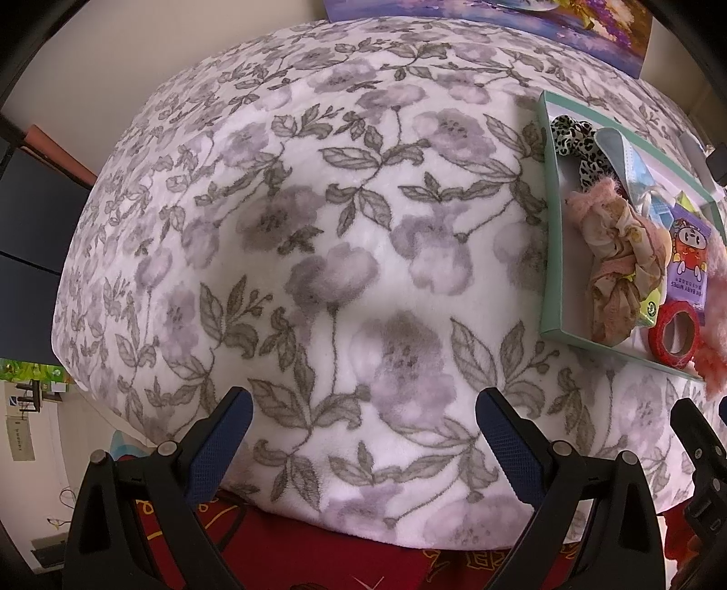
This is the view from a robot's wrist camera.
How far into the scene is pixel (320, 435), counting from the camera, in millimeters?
170 millimeters.

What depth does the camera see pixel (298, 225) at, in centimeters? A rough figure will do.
20 centimeters.

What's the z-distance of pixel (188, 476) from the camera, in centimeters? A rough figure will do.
5 centimeters.

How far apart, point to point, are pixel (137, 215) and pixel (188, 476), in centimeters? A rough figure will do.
37 centimeters.

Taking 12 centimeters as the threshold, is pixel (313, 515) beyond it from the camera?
Yes.

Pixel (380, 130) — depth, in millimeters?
209 millimeters.

